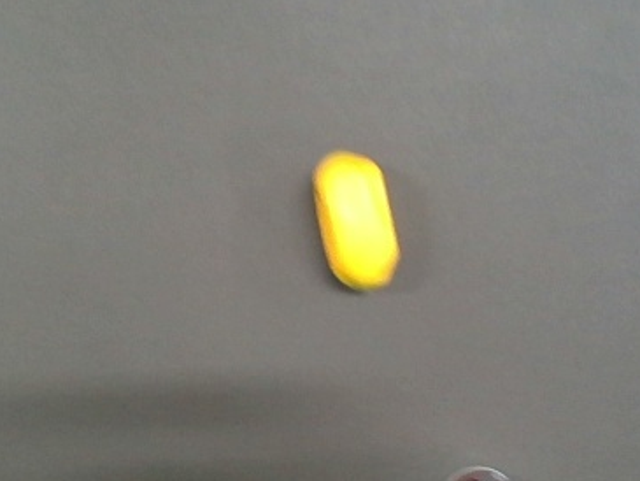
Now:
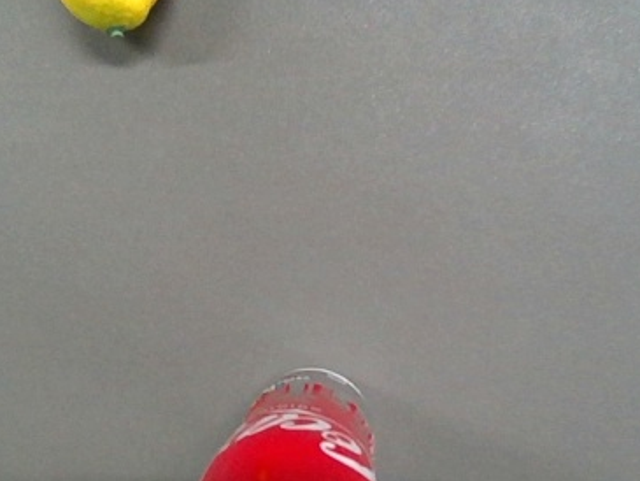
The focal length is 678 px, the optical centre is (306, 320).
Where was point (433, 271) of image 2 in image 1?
[554, 405]
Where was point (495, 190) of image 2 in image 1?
[592, 356]
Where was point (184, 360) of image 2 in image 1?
[401, 466]
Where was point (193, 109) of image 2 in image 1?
[405, 318]
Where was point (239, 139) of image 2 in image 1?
[434, 335]
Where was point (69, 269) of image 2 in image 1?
[326, 417]
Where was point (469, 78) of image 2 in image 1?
[576, 291]
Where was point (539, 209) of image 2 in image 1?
[618, 366]
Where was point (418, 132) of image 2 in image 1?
[545, 325]
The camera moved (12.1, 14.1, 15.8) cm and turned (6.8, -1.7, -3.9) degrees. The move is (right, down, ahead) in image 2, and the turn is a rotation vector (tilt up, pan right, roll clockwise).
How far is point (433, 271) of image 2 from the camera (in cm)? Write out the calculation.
Same point in image 1: (554, 405)
Lens distortion: small
Without the rotation = (554, 405) rotated by (-6.8, 1.7, 3.9) degrees = (574, 508)
Parallax in y = 508 - 271 = 237 px
Pixels from centre = 508 - 320 = 188 px
Depth = (focal length × move down - pixels from centre × move ahead) / parallax = (678 × 14.1 - 188 × 15.8) / 237 = (9559.8 - 2970.4) / 237 = 6589.4 / 237 = 27.8 cm
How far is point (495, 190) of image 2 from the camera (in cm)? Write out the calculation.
Same point in image 1: (592, 356)
Lens distortion: small
Without the rotation = (592, 356) rotated by (-6.8, 1.7, 3.9) degrees = (615, 459)
Parallax in y = 459 - 190 = 269 px
Pixels from centre = 459 - 320 = 139 px
Depth = (focal length × move down - pixels from centre × move ahead) / parallax = (678 × 14.1 - 139 × 15.8) / 269 = (9559.8 - 2196.2) / 269 = 7363.6 / 269 = 27.4 cm
